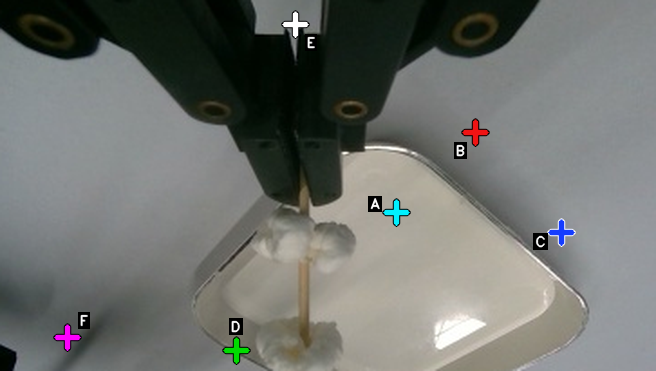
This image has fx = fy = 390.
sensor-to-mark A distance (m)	0.17
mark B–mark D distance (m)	0.16
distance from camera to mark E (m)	0.14
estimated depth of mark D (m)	0.21
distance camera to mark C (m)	0.17
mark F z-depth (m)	0.26
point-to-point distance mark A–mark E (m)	0.09
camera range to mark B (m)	0.15
